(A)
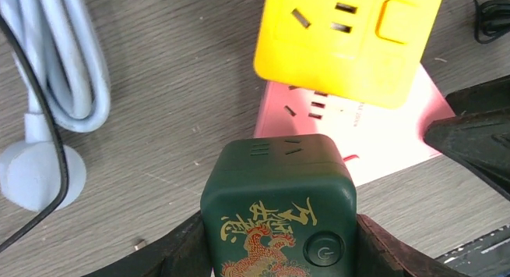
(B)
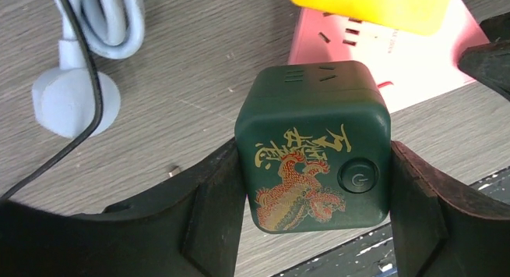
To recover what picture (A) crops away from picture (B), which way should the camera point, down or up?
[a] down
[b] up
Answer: a
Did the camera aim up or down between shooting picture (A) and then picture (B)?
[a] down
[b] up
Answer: a
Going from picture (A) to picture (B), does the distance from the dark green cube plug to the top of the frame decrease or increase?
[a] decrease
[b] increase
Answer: a
